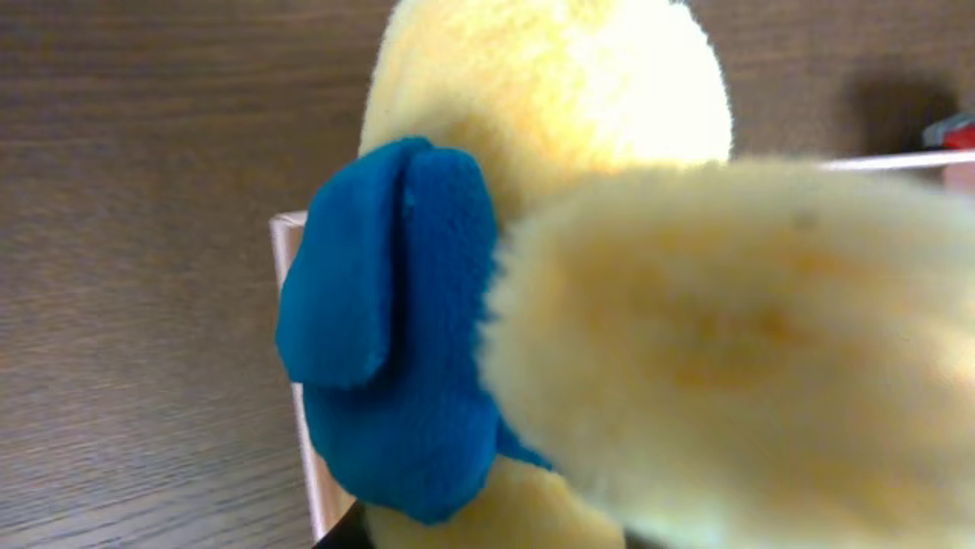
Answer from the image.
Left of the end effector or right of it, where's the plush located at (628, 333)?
Right
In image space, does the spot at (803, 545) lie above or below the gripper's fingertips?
Below
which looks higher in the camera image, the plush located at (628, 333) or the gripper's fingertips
The plush located at (628, 333)
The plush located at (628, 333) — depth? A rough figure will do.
About 0.05 meters
